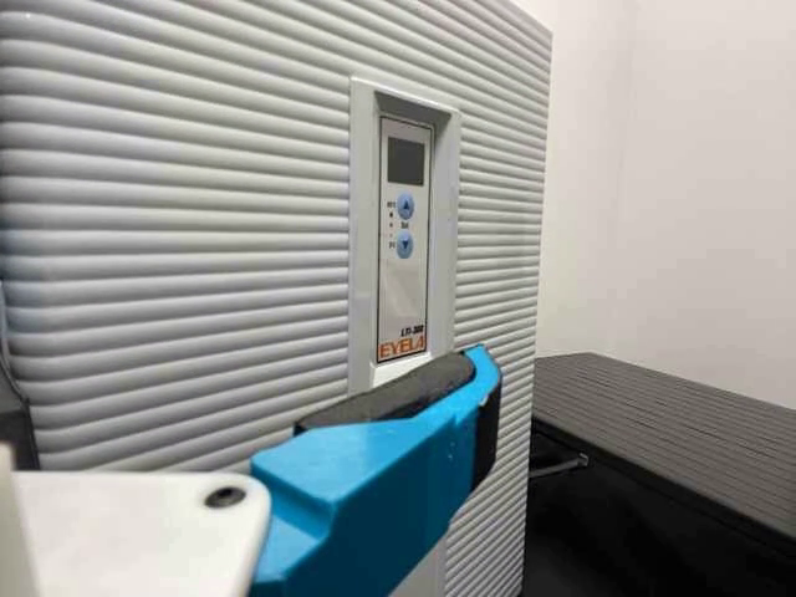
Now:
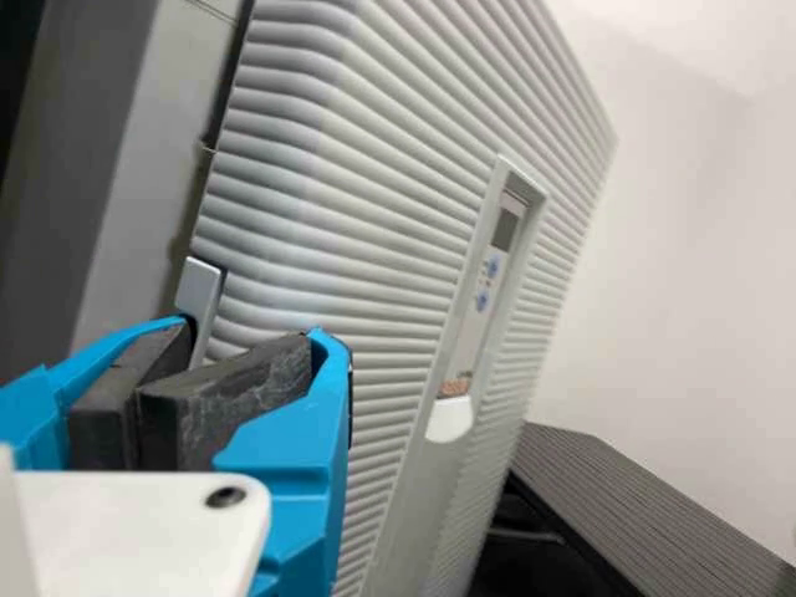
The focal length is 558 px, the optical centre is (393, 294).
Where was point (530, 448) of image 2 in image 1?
[537, 384]
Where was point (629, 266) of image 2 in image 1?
[572, 174]
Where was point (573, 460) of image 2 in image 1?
[580, 382]
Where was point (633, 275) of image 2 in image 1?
[578, 182]
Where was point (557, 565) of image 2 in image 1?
[592, 488]
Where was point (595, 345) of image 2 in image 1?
[561, 262]
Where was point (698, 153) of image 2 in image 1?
[606, 42]
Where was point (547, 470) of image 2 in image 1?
[560, 401]
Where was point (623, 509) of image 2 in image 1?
[647, 415]
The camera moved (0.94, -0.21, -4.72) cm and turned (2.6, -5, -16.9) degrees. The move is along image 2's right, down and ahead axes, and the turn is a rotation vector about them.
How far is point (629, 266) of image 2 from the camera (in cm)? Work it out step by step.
Same point in image 1: (572, 174)
Lens distortion: small
Corrected for the turn = (572, 174) rotated by (-2.6, 5, 16.9) degrees = (650, 262)
Parallax in x = 650 − 629 = 21 px
Pixels from centre = 650 − 393 = 257 px
Depth = (focal length × move right − pixels from centre × move ahead) ÷ parallax = (558 × 0.94 − 257 × (-4.72)) ÷ 21 = (524.52 − (-1213.04)) ÷ 21 = 1737.56 ÷ 21 = 82.7 cm
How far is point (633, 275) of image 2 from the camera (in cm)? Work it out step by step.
Same point in image 1: (578, 182)
Lens distortion: small
Corrected for the turn = (578, 182) rotated by (-2.6, 5, 16.9) degrees = (654, 272)
Parallax in x = 654 − 633 = 21 px
Pixels from centre = 654 − 393 = 261 px
Depth = (focal length × move right − pixels from centre × move ahead) ÷ parallax = (558 × 0.94 − 261 × (-4.72)) ÷ 21 = (524.52 − (-1231.92)) ÷ 21 = 1756.44 ÷ 21 = 83.6 cm
